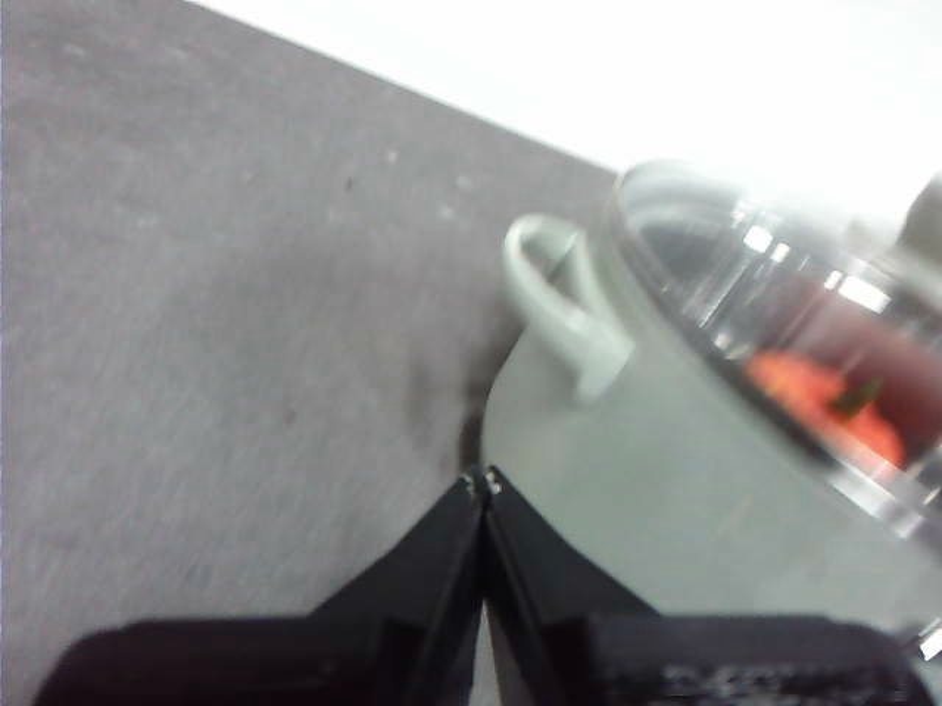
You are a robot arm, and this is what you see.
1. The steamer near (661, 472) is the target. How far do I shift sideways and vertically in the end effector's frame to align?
right 5.5 cm / down 3.4 cm
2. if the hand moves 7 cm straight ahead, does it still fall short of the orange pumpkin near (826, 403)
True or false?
true
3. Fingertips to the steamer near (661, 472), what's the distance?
9.1 cm
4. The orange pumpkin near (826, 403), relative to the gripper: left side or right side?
right
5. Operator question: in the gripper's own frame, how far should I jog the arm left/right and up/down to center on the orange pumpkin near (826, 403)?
right 15.5 cm / down 5.5 cm
